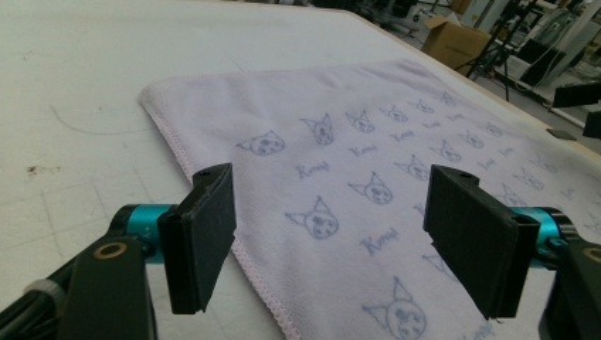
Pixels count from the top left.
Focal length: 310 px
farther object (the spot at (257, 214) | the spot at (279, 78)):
the spot at (279, 78)
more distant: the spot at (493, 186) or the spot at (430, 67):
the spot at (430, 67)
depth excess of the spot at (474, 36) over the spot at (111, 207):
229.5 centimeters
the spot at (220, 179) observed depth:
8.6 centimeters
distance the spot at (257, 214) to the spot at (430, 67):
40.2 centimeters
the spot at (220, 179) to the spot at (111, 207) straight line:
8.9 centimeters
